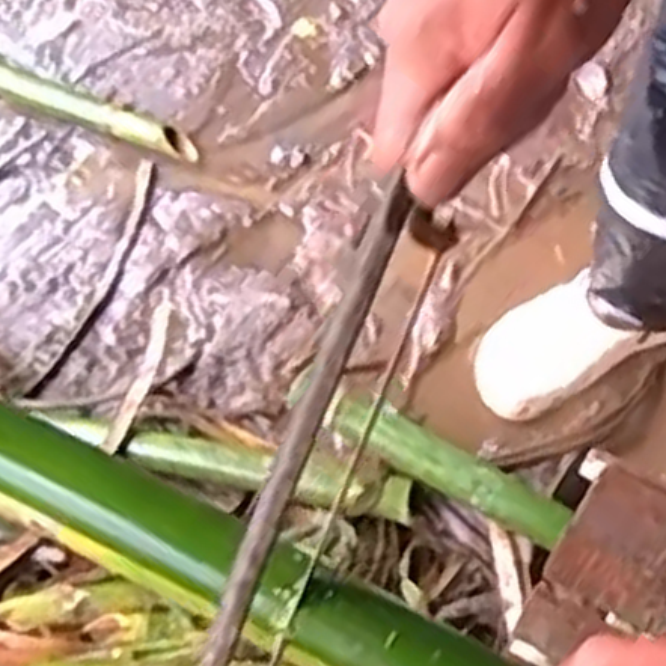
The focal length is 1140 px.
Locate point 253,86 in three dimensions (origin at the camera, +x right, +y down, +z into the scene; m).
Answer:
(-0.096, -0.308, 1.419)

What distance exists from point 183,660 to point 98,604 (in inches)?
4.27

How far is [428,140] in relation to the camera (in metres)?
0.362

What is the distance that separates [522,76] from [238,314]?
3.103 feet

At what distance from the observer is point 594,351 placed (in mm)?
1201

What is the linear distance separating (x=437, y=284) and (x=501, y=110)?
911 mm

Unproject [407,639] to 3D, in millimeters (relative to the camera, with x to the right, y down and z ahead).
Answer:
(33, 128, 488)

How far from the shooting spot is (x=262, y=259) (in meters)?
1.323

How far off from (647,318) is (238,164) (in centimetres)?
52.7

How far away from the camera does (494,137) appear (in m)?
0.364

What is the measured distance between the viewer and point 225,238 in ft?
4.403

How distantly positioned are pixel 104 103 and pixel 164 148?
0.328 feet

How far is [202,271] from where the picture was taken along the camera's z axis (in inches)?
52.17

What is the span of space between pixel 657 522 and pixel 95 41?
109.3 cm

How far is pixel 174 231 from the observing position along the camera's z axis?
1.343 metres

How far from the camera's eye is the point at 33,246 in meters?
1.365

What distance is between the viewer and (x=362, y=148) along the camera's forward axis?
1.361 m

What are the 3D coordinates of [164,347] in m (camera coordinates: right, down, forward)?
(-0.174, 0.013, 1.244)
